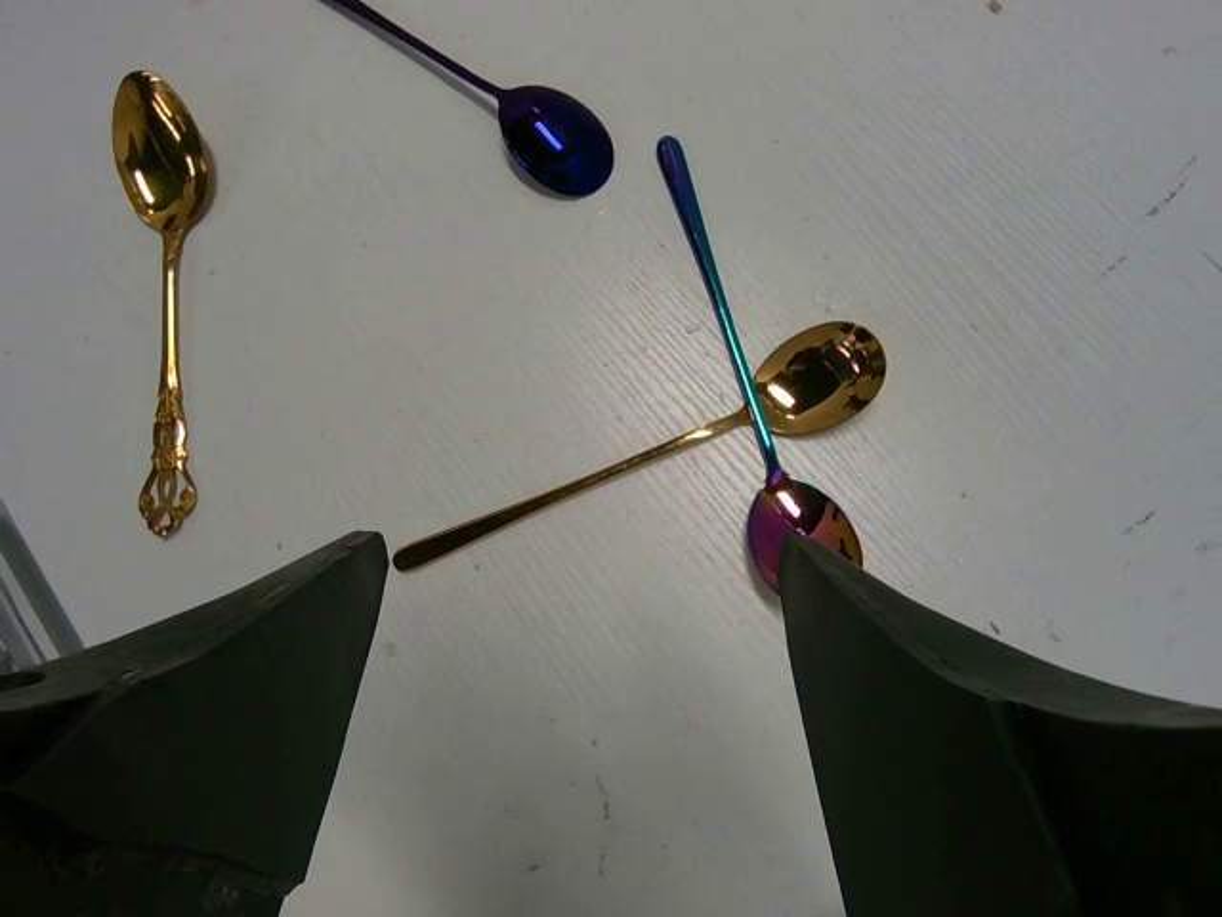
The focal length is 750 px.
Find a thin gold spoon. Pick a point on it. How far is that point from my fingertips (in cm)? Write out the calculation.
Where the fingertips would meet: pixel (579, 553), depth ~ 14.9 cm
Thin gold spoon: pixel (163, 161), depth ~ 32.7 cm
Forward = object depth - fingertip depth = 32.7 - 14.9 = 17.8 cm
Right of the fingertips ~ -19.2 cm
Down from the fingertips ~ -15.3 cm
Total distance = sqrt(forward**2 + right**2 + down**2) = sqrt(17.8**2 + (-19.2)**2 + (-15.3)**2) = 30.3 cm
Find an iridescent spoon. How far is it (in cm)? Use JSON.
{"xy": [558, 138], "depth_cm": 31.9}
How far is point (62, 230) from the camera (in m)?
0.349
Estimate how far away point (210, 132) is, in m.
0.351
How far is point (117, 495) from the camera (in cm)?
32.4
